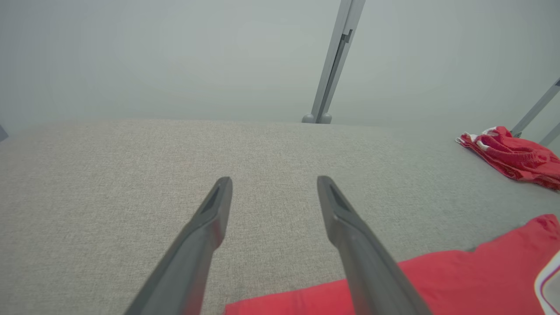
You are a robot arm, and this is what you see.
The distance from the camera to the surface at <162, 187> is 26 cm.
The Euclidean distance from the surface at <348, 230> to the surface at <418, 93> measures 90 cm.
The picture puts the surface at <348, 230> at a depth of 7 cm.
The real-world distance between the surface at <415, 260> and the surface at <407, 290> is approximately 21 cm.
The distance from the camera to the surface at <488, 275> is 21 cm.
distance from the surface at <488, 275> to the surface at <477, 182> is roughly 21 cm
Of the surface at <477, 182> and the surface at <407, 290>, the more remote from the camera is the surface at <477, 182>.
